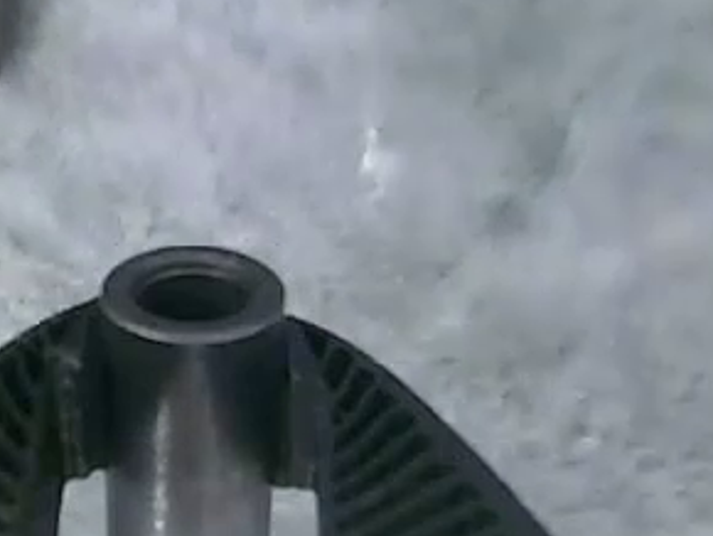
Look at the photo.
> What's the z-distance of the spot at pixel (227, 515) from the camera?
~11.7 centimeters
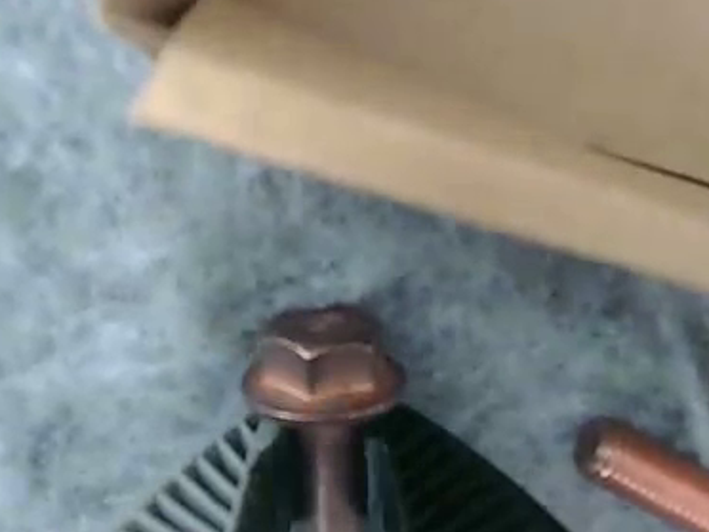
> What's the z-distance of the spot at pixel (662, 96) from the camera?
~11.4 centimeters
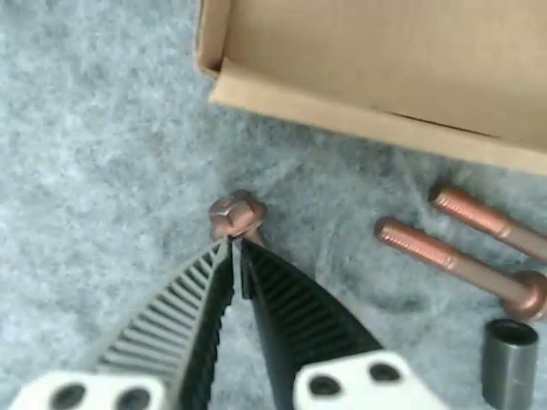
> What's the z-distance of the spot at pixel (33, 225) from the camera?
~14.3 centimeters
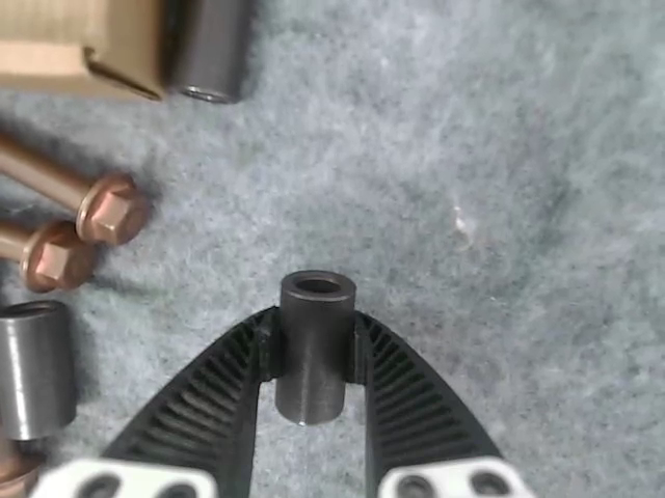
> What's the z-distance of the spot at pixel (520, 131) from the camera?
~12.6 centimeters
